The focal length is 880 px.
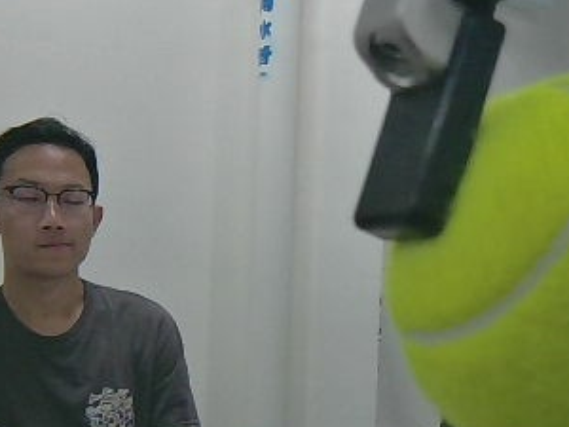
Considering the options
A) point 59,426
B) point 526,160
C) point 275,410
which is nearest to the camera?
point 526,160

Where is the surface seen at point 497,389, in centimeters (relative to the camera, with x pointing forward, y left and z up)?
(18.6, -4.6, -3.8)

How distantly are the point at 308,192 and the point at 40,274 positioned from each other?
122.5 cm

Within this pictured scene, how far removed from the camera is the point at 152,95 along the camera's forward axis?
273.2 centimetres

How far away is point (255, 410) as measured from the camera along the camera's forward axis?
8.551ft

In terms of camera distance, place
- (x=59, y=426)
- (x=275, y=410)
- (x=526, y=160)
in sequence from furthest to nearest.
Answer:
1. (x=275, y=410)
2. (x=59, y=426)
3. (x=526, y=160)

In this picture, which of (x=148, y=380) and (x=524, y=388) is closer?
(x=524, y=388)

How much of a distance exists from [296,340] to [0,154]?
4.293ft

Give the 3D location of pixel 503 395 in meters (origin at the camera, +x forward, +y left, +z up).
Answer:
(0.186, -0.047, -0.040)

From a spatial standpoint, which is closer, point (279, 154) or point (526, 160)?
point (526, 160)

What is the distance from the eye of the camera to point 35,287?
152.3 cm

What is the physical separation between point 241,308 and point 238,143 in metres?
0.525

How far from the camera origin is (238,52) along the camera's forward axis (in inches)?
113.41

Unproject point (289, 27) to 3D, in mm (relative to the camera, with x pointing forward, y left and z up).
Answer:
(2645, -17, 545)

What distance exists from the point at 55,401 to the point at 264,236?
119.8cm

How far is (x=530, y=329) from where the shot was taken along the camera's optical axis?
0.178 metres

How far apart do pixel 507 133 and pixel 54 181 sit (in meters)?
1.360

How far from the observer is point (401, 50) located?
7.32 inches

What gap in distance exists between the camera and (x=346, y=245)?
249.1 cm

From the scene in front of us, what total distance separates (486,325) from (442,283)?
0.013 m

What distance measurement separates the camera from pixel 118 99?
2.675 meters

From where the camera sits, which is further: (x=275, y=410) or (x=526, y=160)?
(x=275, y=410)

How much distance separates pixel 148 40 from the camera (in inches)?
107.32
